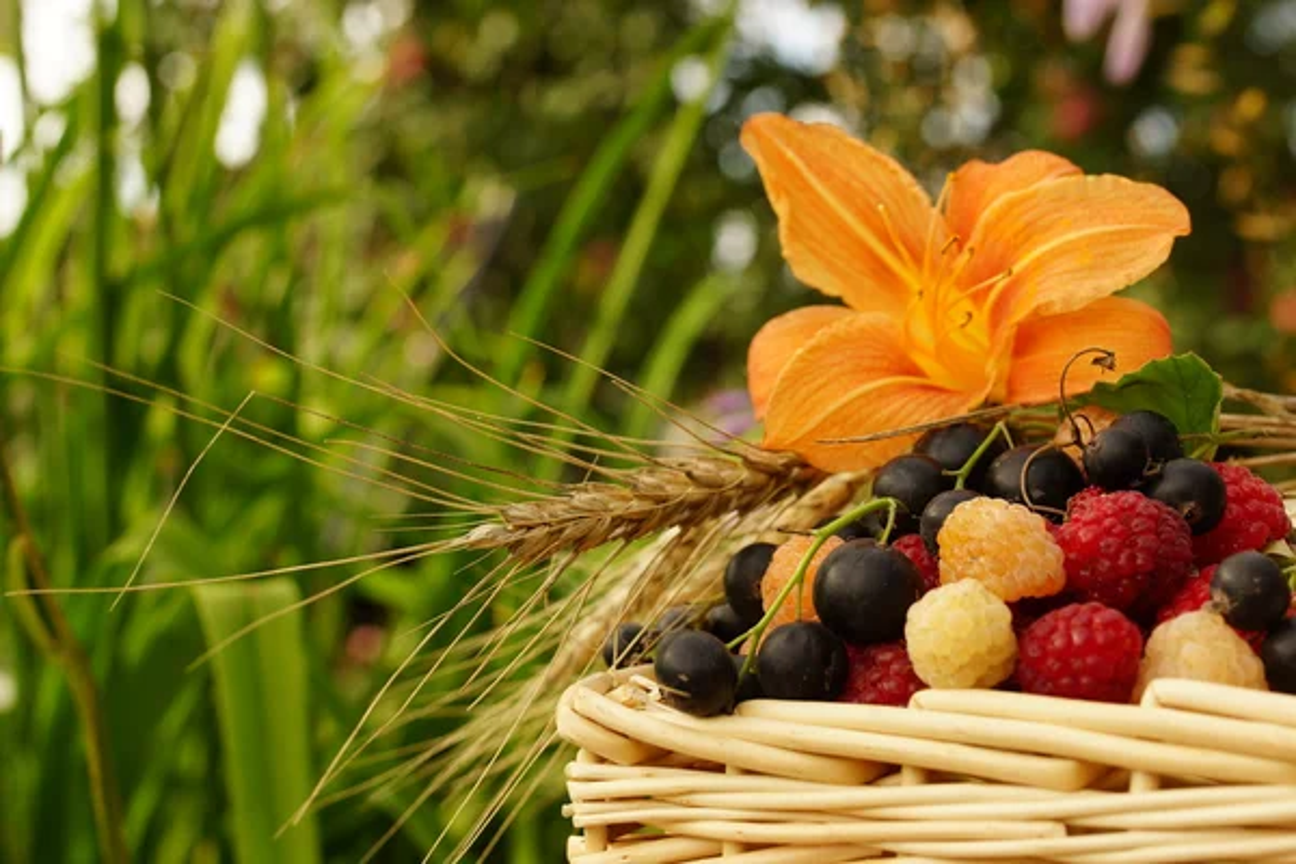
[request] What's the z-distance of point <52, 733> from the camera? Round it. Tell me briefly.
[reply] 52 cm.
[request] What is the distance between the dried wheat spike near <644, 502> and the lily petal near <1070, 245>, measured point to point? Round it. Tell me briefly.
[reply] roughly 10 cm
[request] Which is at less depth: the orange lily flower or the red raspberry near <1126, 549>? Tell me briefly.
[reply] Pretty sure it's the red raspberry.
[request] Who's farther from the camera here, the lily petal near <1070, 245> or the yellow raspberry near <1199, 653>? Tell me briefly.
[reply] The lily petal is deeper.
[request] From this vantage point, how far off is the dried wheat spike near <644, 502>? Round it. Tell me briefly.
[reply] Roughly 36 cm.
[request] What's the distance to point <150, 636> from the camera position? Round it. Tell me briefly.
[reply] Maybe 53 cm.
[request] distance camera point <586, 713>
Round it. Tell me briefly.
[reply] It's roughly 35 cm from the lens.
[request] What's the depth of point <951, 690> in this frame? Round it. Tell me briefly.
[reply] About 32 cm.
